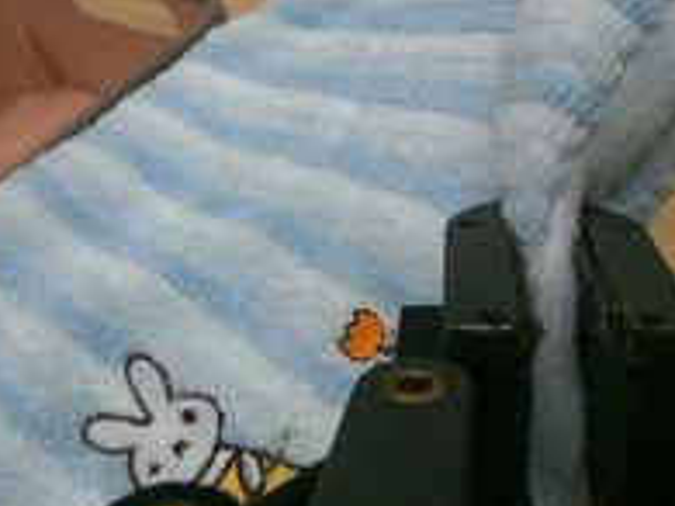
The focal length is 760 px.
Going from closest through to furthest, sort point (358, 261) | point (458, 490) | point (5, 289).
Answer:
point (458, 490), point (358, 261), point (5, 289)

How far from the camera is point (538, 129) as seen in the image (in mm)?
108

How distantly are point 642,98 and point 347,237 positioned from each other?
55mm

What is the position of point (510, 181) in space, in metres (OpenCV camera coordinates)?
(0.026, -0.010, 0.109)

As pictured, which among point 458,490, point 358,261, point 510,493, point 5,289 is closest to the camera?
point 458,490

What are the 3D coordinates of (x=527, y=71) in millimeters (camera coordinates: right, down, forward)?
(30, -29, 114)

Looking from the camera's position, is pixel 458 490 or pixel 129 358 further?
pixel 129 358

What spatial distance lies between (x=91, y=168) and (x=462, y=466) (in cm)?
14.1

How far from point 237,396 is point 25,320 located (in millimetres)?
54

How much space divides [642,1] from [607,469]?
0.070m

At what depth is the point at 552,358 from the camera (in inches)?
3.46

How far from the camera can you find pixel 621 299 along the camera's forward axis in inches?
3.06

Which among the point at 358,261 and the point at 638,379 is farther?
the point at 358,261

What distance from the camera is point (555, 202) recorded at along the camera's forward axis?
102 mm

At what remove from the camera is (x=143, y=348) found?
0.448ft

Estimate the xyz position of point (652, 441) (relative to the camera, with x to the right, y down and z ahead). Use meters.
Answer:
(0.032, 0.019, 0.073)

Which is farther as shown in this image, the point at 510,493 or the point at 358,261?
the point at 358,261

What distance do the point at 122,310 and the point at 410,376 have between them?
3.40 inches

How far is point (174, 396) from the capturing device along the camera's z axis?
0.407ft

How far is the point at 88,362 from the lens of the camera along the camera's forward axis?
138 mm

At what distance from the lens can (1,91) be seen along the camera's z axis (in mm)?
446

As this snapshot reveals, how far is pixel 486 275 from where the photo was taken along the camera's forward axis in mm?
87
